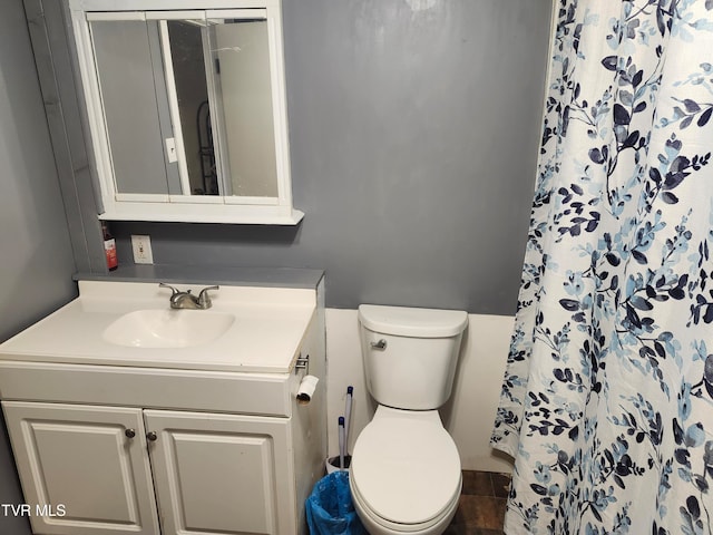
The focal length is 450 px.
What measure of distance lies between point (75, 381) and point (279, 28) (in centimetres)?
132

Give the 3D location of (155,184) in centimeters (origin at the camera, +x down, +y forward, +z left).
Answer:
(-32, 177, 79)

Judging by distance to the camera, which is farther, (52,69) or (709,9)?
(52,69)

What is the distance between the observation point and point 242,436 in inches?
54.6

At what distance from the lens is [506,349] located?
1870mm

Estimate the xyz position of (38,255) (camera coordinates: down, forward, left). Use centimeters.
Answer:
(-4, 160, 112)

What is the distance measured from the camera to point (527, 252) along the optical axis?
1664mm

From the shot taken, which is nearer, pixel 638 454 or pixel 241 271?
pixel 638 454

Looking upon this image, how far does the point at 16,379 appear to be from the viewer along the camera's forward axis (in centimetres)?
139

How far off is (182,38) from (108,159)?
1.78 feet

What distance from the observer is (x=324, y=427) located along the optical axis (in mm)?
1993

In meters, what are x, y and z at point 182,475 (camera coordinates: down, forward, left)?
(0.66, 1.45, 0.56)

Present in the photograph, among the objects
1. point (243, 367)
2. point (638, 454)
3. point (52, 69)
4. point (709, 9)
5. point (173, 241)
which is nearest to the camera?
point (709, 9)

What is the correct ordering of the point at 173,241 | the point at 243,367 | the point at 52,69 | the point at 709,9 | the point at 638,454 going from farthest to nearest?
the point at 173,241 > the point at 52,69 > the point at 243,367 > the point at 638,454 > the point at 709,9

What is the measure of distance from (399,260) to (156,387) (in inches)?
38.6

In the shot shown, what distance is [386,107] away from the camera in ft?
5.44

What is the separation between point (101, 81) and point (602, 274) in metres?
1.78

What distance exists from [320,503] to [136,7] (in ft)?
6.23

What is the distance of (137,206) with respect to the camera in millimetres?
1784

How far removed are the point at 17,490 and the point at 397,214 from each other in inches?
64.3

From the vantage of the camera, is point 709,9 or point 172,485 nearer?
point 709,9

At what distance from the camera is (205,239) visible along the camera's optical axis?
1.86 metres

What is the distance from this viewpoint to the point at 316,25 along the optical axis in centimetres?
160
